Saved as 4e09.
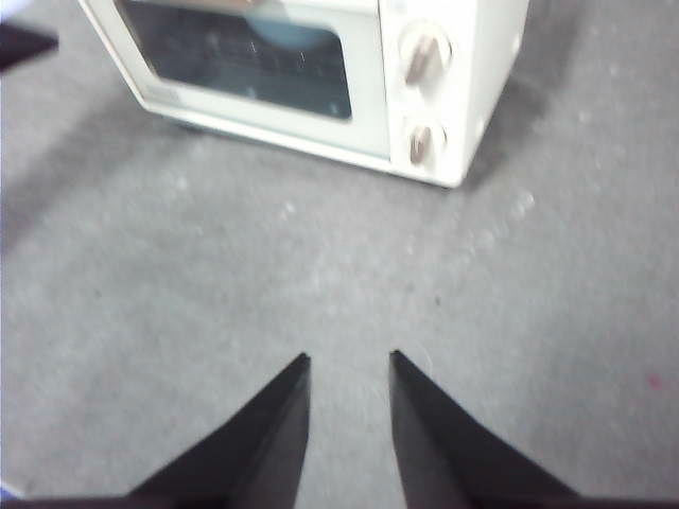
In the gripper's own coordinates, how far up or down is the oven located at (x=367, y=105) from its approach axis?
0.04 meters up.
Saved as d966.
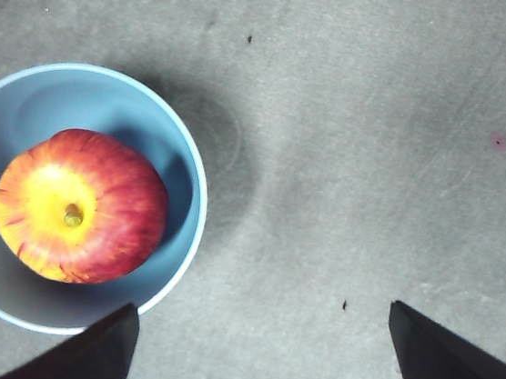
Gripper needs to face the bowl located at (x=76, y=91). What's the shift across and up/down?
0.09 meters to the left, then 0.06 meters up.
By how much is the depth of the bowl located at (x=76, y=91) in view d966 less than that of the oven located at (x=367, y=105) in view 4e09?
0.18 meters.
